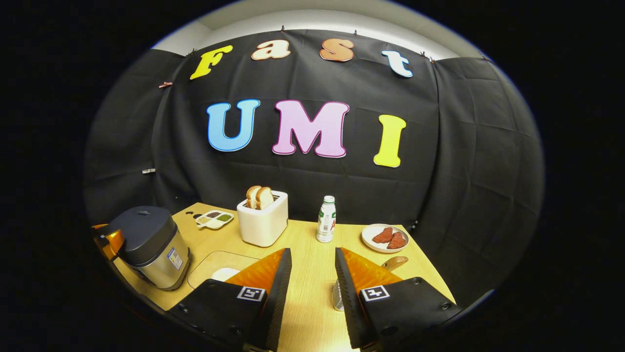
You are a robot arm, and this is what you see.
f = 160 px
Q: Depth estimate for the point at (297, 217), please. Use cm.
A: 83.3 cm
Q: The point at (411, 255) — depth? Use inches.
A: 17.4 in
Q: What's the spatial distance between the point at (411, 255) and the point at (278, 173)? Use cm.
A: 74.1 cm
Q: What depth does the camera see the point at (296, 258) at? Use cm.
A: 46.1 cm
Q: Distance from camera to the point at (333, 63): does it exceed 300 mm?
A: yes
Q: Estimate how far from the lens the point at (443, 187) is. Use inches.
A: 28.5 in
